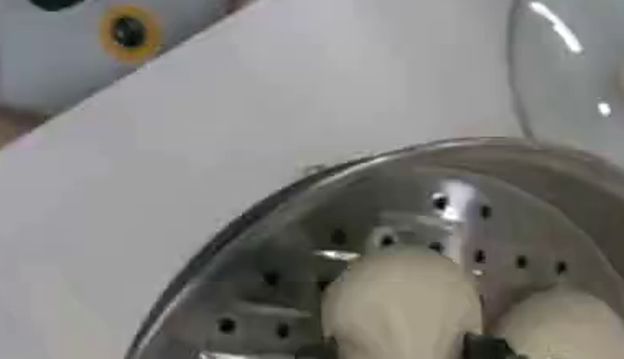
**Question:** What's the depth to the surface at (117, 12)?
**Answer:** 861 mm

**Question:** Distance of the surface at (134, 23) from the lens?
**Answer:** 863 mm

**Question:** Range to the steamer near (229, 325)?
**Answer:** 241 mm

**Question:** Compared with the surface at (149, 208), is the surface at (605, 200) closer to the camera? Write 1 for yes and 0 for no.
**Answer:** 1

